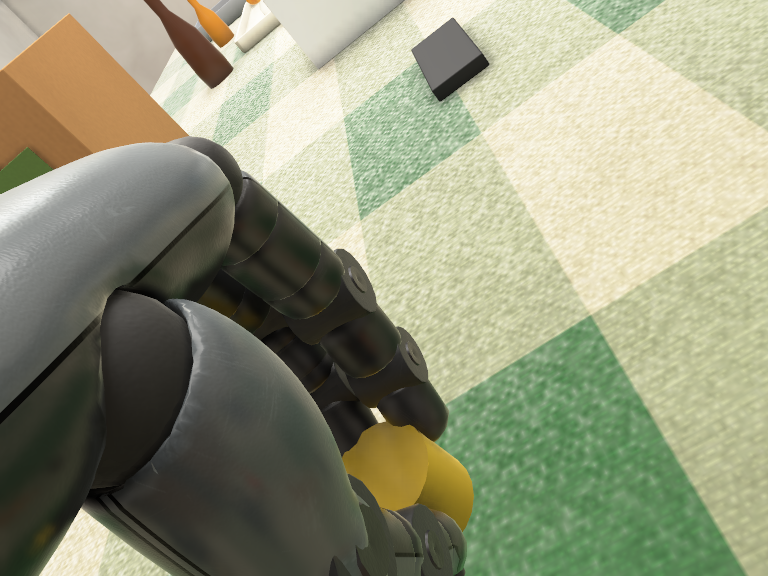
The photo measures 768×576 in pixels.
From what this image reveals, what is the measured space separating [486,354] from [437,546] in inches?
13.65

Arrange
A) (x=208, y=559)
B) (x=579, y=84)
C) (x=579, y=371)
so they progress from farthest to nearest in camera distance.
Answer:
1. (x=579, y=84)
2. (x=579, y=371)
3. (x=208, y=559)

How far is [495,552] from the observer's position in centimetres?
37.6

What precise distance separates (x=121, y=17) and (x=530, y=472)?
5.566 meters

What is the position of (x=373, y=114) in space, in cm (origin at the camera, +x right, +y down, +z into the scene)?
(-1.4, -22.9, 94.6)

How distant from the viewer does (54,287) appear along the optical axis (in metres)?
0.077

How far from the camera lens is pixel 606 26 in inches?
27.52

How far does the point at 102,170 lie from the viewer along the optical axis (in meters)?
0.103

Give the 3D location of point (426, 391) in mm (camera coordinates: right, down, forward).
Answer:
(11, 26, 179)

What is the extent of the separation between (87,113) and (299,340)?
103.0 centimetres

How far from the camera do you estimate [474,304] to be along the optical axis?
53.1cm

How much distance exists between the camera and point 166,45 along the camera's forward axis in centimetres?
531.4

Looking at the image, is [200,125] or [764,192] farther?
[200,125]

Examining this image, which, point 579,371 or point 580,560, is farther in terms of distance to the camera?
point 579,371

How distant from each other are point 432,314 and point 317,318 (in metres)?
0.396

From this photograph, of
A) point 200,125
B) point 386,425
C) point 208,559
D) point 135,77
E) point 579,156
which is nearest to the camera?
point 208,559

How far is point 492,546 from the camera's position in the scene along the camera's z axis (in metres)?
0.380

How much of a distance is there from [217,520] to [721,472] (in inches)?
11.92

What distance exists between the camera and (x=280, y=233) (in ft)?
0.477

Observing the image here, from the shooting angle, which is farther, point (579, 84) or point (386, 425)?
point (579, 84)

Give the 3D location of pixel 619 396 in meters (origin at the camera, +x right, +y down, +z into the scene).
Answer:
(0.129, 0.059, 0.393)

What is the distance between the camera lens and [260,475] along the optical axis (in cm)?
9.0

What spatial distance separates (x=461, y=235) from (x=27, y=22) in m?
5.545
